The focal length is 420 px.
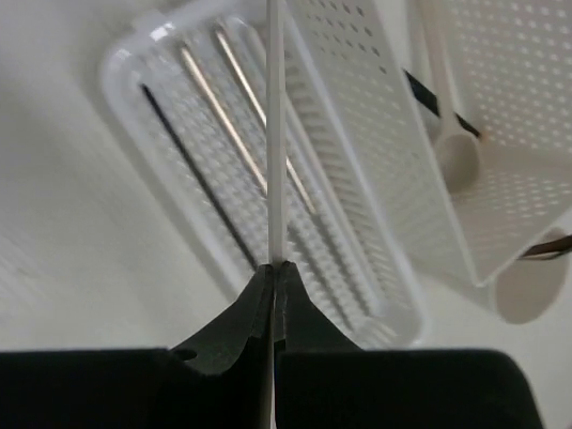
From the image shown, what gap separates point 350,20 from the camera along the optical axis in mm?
186

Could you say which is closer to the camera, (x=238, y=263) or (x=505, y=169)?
(x=238, y=263)

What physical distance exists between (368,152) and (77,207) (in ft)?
0.548

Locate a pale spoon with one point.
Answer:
[454, 157]

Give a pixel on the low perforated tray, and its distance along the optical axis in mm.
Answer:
(126, 66), 211 mm

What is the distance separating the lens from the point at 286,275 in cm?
12.8

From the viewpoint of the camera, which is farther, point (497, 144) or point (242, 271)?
point (497, 144)

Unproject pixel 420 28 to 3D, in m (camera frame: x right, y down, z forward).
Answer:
(0.092, -0.128, 0.287)

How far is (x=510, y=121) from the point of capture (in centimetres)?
29.8

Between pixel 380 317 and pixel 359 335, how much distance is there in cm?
2.2

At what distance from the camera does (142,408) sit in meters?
0.031

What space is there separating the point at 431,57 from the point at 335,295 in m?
0.184

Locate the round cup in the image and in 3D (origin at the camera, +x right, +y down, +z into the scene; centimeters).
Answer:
[531,296], at (17.9, 6.0, 30.1)

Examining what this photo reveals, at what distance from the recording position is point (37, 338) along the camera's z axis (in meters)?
0.247

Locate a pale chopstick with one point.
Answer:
[277,120]

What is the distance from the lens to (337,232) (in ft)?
0.995

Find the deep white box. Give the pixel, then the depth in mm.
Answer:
[549,173], 281 mm

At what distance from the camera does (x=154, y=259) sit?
10.29 inches

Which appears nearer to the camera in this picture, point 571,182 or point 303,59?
point 303,59

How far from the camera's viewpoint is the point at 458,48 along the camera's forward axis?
297 millimetres

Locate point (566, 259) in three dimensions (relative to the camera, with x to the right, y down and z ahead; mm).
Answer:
(197, 32, 290)

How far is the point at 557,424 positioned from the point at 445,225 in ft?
1.474
